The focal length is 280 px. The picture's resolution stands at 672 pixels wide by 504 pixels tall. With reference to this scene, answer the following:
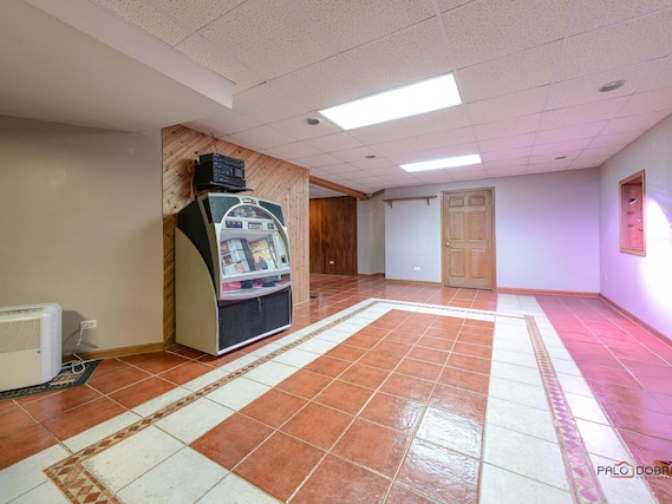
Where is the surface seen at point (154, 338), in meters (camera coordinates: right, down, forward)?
(-2.01, 0.95, 3.03)

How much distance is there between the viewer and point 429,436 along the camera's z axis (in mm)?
1690

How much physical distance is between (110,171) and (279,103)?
6.12 feet

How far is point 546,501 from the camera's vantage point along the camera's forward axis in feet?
4.14

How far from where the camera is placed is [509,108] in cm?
293

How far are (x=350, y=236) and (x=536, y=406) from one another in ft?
24.0

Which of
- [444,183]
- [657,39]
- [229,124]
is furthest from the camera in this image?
[444,183]

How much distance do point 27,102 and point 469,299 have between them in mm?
6476

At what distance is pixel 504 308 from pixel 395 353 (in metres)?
2.94

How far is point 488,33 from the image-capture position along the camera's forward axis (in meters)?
1.86

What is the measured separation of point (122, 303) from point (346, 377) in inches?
96.9

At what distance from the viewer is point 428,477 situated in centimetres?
140

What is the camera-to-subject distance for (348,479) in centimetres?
138

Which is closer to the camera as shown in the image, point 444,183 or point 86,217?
point 86,217

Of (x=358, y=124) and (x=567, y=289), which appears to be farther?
(x=567, y=289)

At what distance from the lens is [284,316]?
358 centimetres

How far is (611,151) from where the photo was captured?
175 inches

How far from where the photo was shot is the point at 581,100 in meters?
2.78

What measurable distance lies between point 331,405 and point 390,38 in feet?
8.54

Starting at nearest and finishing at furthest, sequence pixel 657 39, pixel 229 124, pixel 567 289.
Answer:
pixel 657 39
pixel 229 124
pixel 567 289

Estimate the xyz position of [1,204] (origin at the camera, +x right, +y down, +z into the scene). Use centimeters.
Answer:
(-292, -41, 238)

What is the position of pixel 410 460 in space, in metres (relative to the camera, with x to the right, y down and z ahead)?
(0.40, 1.13, 1.50)
